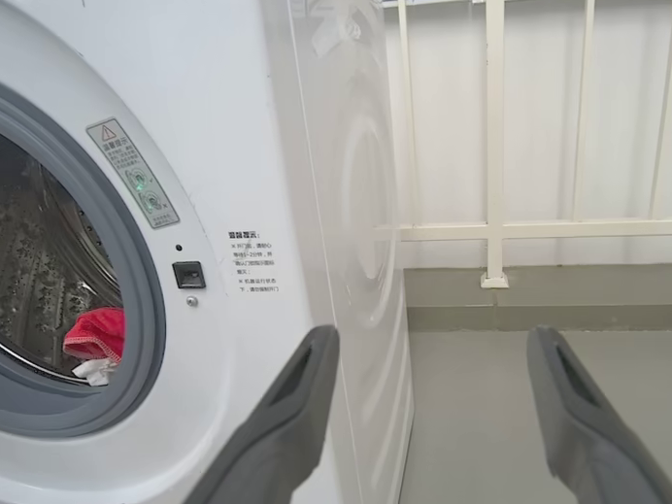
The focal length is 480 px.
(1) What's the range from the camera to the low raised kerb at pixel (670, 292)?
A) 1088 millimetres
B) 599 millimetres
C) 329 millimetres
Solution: A
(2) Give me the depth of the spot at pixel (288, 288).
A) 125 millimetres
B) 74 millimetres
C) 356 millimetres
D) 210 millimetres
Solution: C
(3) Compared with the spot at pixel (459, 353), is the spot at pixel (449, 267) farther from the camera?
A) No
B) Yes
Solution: B
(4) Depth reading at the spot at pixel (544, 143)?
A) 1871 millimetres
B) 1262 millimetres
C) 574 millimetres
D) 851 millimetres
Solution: B
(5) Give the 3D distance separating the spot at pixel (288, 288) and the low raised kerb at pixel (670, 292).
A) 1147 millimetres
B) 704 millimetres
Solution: A
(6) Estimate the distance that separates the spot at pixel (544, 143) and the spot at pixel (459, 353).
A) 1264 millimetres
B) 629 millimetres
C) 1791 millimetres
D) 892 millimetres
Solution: B
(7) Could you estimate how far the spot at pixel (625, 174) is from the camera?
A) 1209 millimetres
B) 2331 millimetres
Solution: A
